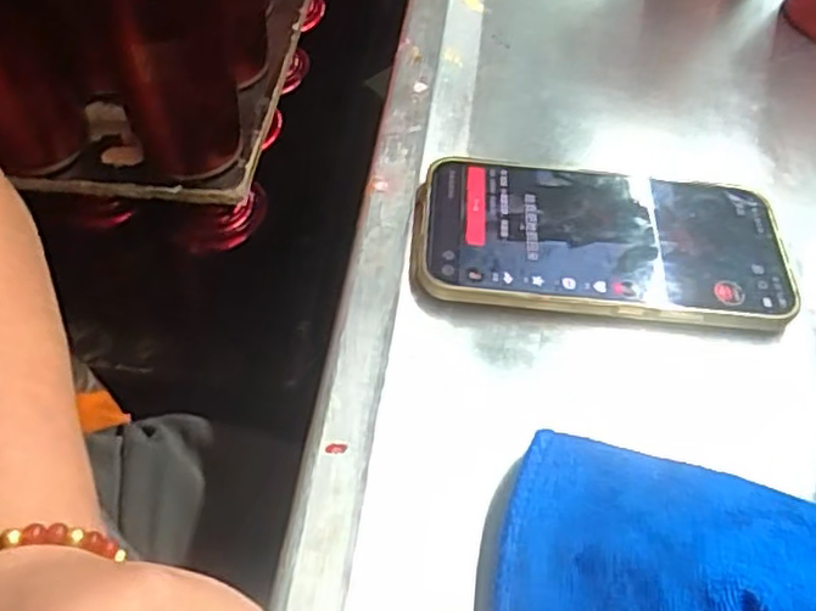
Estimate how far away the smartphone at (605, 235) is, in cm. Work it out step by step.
Edge pixels: (413, 225), (788, 263)
Real size parallel to the image plane: about 16.5 cm
Size in pixels = sqrt((788 - 413)^2 + (263 - 225)^2) = 377 px
Focal length: about 770 px
Depth = focal length * real size / size in pixels = 770 * 16.5 / 377 = 33.7 cm
